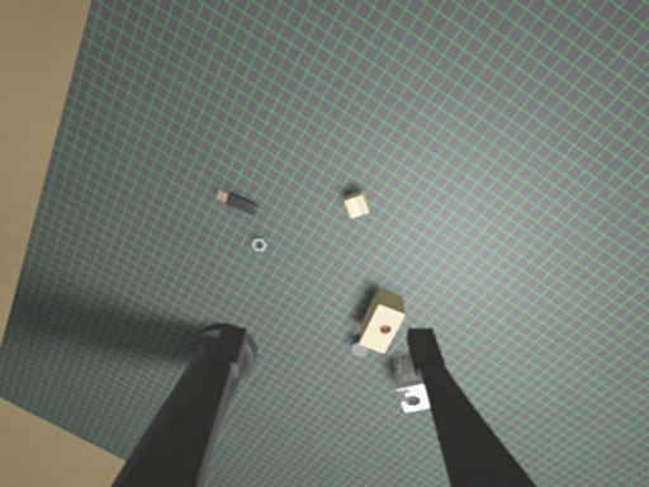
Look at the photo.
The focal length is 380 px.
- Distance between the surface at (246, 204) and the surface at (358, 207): 0.132 meters
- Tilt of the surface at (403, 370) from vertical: 0 degrees
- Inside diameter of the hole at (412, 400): 0.019 meters
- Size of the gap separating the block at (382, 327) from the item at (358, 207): 0.103 meters
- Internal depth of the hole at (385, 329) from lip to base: 0.013 meters
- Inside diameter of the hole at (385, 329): 0.015 meters
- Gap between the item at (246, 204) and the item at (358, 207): 0.105 meters
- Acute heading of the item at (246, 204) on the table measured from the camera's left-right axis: 22 degrees
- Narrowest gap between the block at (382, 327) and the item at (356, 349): 0.012 meters
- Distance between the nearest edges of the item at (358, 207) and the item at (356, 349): 0.169 meters
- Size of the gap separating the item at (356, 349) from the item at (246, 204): 0.207 meters
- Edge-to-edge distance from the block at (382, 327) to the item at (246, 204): 0.177 meters
